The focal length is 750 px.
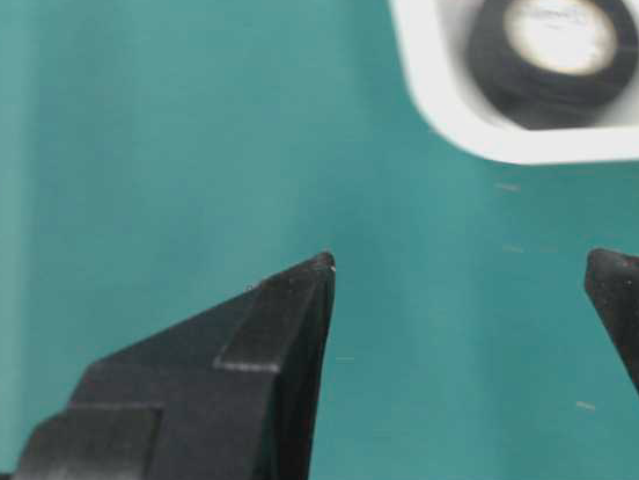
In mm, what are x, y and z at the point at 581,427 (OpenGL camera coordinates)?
(90, -64, -257)

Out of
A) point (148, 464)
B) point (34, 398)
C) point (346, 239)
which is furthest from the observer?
point (346, 239)

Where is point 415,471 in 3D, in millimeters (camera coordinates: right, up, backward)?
(31, -76, -247)

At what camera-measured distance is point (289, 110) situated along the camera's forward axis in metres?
0.291

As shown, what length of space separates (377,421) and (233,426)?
18.2 cm

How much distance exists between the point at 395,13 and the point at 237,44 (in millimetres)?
67

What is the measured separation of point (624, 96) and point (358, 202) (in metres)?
0.108

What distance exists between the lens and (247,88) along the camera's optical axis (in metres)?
0.293

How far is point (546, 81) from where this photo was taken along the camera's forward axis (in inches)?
11.06

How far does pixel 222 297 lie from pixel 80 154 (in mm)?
75

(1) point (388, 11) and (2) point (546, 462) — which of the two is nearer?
(2) point (546, 462)

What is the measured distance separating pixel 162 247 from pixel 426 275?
9.5cm

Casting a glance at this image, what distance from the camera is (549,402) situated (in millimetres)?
259

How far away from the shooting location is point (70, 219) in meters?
0.267

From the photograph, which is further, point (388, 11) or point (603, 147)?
point (388, 11)

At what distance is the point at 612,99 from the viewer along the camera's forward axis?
0.281m

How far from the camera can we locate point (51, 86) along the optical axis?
0.935 feet

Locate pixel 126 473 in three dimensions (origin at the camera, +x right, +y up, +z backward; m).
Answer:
(-0.018, -0.022, -0.069)

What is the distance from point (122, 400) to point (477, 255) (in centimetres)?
21.1

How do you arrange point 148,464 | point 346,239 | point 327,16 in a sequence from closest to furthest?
1. point 148,464
2. point 346,239
3. point 327,16

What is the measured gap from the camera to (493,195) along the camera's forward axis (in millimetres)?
286

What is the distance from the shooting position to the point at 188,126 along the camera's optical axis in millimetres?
284
